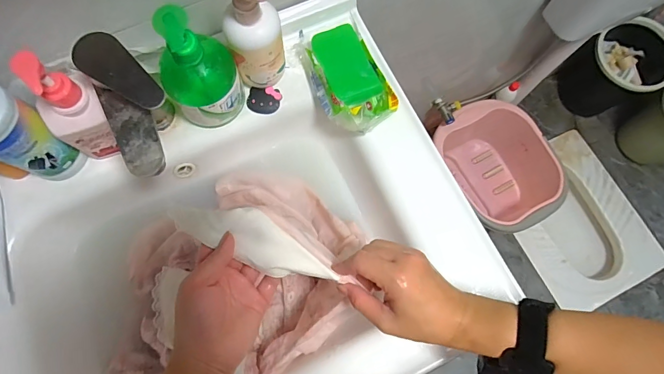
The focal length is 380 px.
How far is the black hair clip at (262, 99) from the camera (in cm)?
48.9
